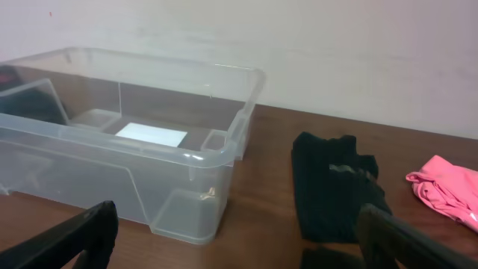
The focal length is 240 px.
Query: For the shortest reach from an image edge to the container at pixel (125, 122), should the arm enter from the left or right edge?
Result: left
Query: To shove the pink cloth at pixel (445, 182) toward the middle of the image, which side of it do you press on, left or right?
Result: right
